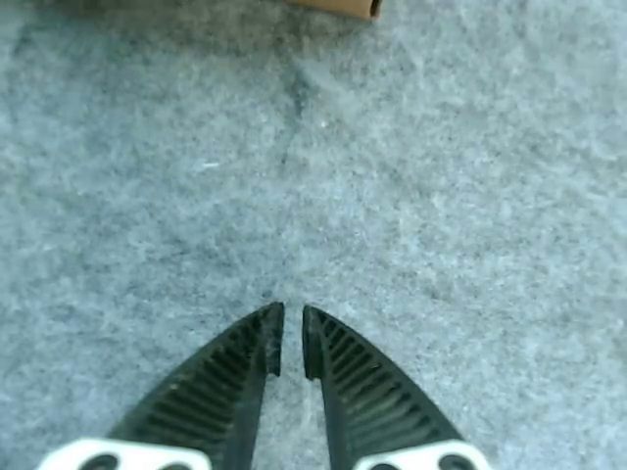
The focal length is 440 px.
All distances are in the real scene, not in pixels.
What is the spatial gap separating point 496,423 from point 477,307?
0.035 metres

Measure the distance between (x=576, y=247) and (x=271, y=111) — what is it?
10.8 centimetres

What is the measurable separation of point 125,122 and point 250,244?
2.13 inches

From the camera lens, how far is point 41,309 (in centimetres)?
12.9

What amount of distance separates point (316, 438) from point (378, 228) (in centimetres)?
6.6

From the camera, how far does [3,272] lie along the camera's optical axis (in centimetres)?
12.9

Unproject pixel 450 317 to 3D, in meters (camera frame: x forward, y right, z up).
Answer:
(0.138, 0.039, -0.026)

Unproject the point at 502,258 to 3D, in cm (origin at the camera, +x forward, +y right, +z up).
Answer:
(14.1, 5.7, -0.7)

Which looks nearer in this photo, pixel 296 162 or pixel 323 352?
pixel 323 352

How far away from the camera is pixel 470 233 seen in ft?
0.464

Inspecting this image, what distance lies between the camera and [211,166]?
0.138m

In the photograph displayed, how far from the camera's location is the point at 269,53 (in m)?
0.144

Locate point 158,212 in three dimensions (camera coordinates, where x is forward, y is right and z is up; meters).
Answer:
(0.135, -0.051, 0.007)

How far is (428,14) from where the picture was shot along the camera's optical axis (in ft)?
0.491

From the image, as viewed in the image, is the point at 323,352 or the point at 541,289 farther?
the point at 541,289

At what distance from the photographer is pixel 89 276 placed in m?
0.131

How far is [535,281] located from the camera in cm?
14.1

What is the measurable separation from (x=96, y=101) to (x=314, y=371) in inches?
4.15

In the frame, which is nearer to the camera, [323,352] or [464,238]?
[323,352]

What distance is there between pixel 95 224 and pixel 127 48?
0.057 metres

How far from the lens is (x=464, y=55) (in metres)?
0.148
